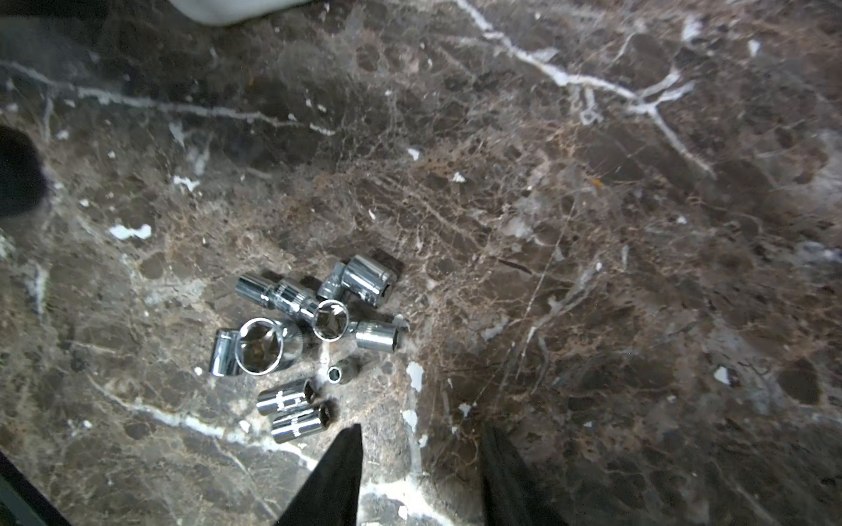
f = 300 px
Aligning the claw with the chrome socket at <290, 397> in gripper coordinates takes 2.5 in left and 1.1 in down.
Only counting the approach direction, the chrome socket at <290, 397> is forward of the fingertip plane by 1.6 in.
